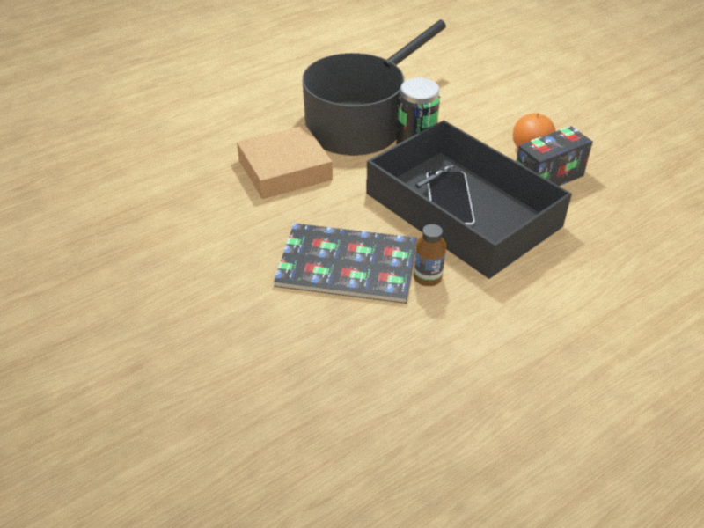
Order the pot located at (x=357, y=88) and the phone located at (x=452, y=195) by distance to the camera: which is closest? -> The phone.
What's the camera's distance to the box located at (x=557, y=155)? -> 1.4 meters.
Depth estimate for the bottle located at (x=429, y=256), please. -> 1.2 meters.
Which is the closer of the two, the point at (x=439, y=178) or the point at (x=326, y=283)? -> The point at (x=326, y=283).
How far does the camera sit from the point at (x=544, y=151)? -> 1.4 meters.
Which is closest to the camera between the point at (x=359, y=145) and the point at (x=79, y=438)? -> The point at (x=79, y=438).
